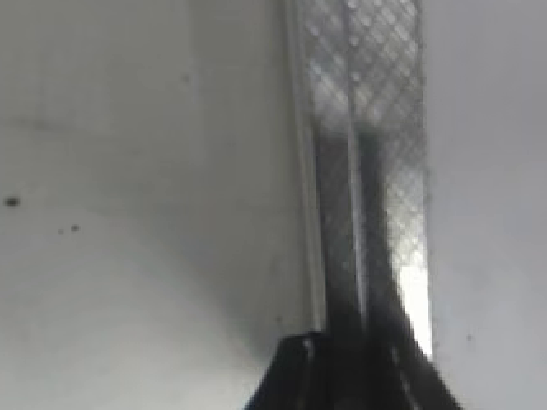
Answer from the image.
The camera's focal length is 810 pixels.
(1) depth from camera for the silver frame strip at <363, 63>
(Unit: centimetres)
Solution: 10.4
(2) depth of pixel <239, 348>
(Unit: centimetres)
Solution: 11.9
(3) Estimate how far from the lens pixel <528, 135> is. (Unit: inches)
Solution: 4.3
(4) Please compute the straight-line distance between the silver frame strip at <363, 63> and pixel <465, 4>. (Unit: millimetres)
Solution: 15
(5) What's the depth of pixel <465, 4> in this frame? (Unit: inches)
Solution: 4.0
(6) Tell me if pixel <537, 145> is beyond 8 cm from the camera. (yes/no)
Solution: yes
